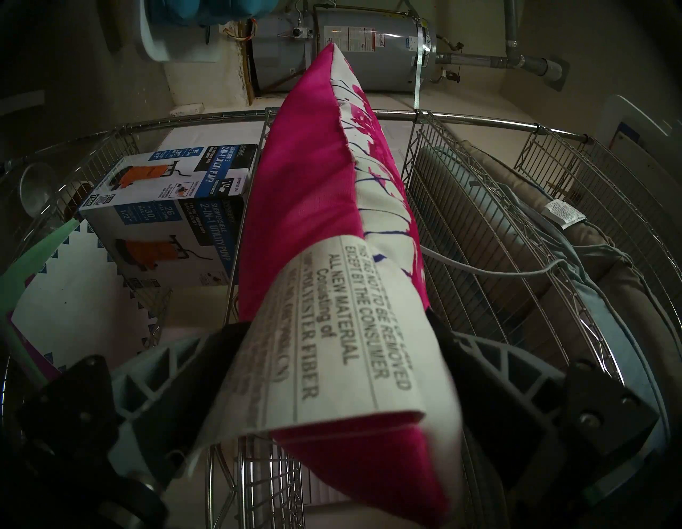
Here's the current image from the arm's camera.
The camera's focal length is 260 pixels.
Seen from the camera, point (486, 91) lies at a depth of 2.49 metres.
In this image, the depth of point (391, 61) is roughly 1.83 metres.
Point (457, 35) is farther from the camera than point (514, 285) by 1.69 metres.
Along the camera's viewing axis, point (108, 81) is 0.97 metres out.
